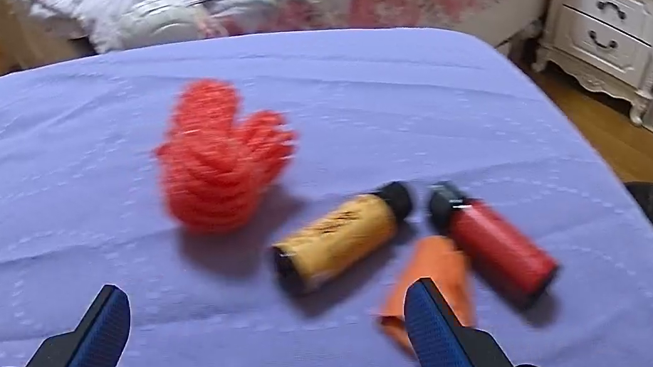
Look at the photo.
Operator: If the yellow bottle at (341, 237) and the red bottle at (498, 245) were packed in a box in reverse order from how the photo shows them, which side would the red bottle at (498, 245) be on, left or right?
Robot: Left.
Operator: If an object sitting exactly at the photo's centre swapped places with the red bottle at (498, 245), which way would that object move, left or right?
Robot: Right.
